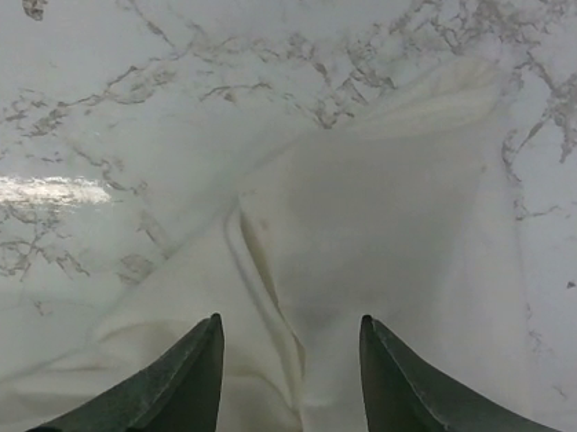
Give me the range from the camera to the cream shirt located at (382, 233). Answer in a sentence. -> Seen from the camera, the cream shirt located at (382, 233) lies at a depth of 7.1 in.
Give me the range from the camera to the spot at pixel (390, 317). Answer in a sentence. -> Seen from the camera, the spot at pixel (390, 317) lies at a depth of 7.5 in.
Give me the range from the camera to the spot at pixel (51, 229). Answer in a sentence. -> Seen from the camera, the spot at pixel (51, 229) lies at a depth of 7.5 in.
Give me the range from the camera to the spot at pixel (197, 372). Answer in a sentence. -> Seen from the camera, the spot at pixel (197, 372) lies at a depth of 4.4 in.
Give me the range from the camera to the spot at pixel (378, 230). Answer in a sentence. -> Seen from the camera, the spot at pixel (378, 230) lies at a depth of 7.1 in.
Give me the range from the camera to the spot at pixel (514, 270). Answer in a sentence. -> Seen from the camera, the spot at pixel (514, 270) lies at a depth of 8.9 in.
